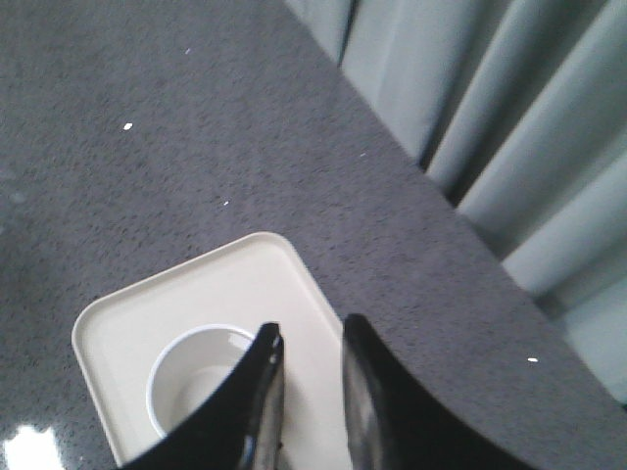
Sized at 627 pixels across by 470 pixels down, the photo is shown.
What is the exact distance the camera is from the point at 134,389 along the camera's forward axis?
16.54 inches

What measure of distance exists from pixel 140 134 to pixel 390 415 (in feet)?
1.871

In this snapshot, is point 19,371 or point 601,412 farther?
point 601,412

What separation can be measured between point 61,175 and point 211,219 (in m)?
0.171

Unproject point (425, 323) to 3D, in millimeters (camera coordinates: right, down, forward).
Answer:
(118, 103, 497)

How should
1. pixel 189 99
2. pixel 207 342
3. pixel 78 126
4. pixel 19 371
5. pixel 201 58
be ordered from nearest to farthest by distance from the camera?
pixel 207 342 < pixel 19 371 < pixel 78 126 < pixel 189 99 < pixel 201 58

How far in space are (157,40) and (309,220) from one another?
1.164 feet

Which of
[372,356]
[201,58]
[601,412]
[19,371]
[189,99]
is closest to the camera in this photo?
[372,356]

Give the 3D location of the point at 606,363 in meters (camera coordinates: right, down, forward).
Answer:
(0.291, 0.137, 0.477)

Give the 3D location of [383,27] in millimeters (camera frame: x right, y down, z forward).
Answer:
(90, -241, 597)

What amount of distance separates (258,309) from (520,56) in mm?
351

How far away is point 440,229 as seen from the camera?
56.8 cm

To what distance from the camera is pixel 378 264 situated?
1.735 feet

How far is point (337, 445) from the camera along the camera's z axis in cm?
41.8

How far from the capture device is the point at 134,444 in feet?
1.302

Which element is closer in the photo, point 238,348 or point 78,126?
point 238,348

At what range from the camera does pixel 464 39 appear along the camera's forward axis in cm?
50.3

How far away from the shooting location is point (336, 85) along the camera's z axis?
679mm

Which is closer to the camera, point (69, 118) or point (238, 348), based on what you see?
point (238, 348)

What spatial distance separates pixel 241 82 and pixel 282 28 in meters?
0.135

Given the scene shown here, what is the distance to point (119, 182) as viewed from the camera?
0.539 meters

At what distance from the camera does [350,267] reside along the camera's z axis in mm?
521

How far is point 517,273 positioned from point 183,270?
36.0 centimetres
